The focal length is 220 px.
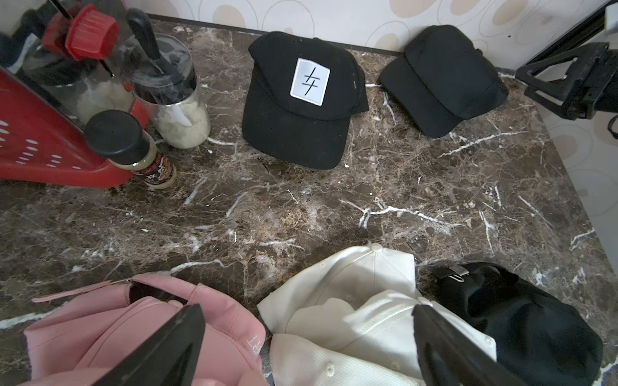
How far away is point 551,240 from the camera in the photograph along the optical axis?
0.410 m

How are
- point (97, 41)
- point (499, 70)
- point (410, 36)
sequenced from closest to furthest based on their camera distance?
1. point (97, 41)
2. point (410, 36)
3. point (499, 70)

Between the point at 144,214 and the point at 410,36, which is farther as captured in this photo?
the point at 410,36

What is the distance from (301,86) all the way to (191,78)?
14.5cm

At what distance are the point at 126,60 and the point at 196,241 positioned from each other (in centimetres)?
18.5

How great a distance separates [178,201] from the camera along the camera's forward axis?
0.275m

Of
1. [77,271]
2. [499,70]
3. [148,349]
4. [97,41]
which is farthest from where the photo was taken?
[499,70]

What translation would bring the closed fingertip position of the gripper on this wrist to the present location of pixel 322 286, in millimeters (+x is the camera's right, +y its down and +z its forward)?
(19, 60, 176)

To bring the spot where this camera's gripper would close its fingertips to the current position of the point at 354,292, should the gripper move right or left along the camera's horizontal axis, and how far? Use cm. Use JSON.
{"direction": "right", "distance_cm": 6.0}

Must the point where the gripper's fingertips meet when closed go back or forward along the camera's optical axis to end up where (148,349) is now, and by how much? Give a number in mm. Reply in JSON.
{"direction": "back", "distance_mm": 28}

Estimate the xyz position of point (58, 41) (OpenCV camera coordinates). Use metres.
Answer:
(-0.190, -0.108, 0.164)

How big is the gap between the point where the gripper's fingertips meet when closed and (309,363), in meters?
0.115

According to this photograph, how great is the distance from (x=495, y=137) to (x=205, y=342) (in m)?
0.610

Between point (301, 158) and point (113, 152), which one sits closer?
point (113, 152)

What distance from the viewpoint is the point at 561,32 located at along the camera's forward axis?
503 mm

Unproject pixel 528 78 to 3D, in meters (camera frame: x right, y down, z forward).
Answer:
(0.357, -0.171, 0.346)

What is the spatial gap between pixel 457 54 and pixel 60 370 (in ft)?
2.040

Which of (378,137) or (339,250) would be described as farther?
(378,137)

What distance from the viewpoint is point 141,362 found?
0.063 meters

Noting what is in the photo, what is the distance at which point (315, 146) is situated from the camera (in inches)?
12.38

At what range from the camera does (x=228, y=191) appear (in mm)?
294

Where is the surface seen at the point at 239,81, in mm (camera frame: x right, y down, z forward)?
(-108, -168, 350)

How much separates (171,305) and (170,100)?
18.9cm

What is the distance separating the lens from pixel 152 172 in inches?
9.11

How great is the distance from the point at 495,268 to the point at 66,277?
568mm

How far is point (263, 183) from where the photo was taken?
0.309m

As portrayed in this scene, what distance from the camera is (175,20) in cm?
36.4
